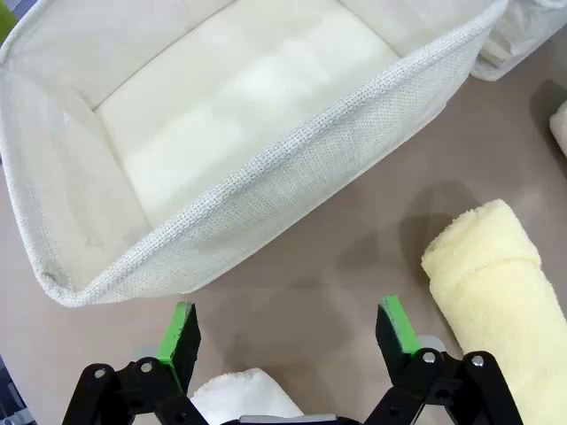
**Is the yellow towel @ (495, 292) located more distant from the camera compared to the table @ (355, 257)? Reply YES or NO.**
NO

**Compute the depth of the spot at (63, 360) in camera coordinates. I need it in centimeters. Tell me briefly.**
That's 25.6 cm.

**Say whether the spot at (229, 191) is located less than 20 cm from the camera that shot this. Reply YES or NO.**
YES

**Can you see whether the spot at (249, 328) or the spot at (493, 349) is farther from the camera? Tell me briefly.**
Farther: the spot at (249, 328)

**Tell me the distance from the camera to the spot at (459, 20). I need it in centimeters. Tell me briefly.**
The depth is 15.3 cm.

